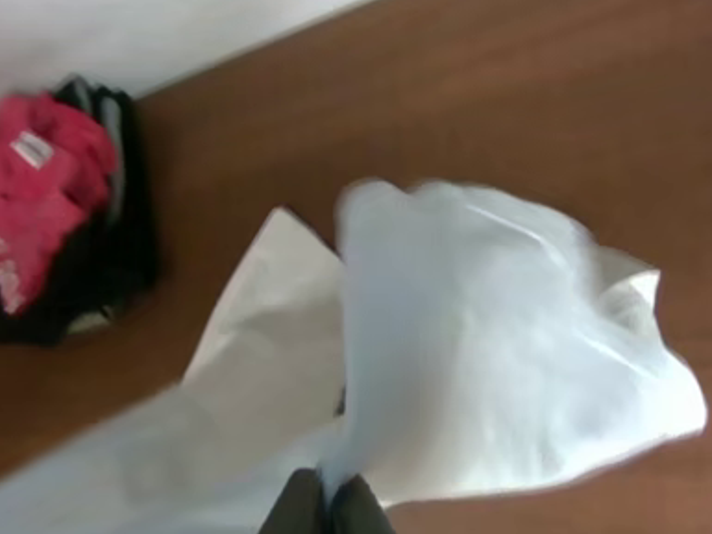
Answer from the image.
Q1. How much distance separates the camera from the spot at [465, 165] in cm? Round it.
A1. Roughly 55 centimeters.

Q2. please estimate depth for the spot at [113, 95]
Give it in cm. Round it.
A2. Roughly 75 centimeters.

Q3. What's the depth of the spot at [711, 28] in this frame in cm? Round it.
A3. Roughly 48 centimeters.

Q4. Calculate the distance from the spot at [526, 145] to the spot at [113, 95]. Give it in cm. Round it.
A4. Roughly 52 centimeters.

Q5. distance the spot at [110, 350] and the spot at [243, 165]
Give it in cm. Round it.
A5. Roughly 27 centimeters.

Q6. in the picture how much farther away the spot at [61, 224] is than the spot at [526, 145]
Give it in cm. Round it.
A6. Roughly 14 centimeters.

